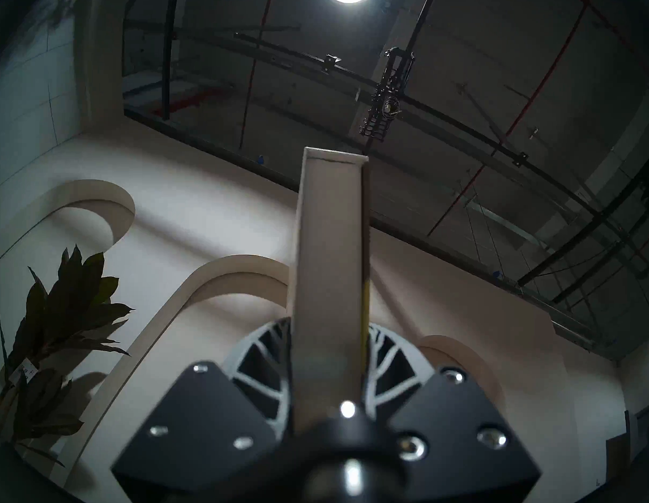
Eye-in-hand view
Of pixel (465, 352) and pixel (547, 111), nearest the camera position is pixel (465, 352).
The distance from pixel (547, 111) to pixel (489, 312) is nine feet.
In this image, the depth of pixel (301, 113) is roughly eleven feet.
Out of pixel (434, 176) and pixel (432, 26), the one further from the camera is pixel (434, 176).
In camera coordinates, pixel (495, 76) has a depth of nine feet.
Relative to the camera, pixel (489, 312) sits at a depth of seven feet.
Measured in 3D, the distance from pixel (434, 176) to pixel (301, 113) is seven feet.
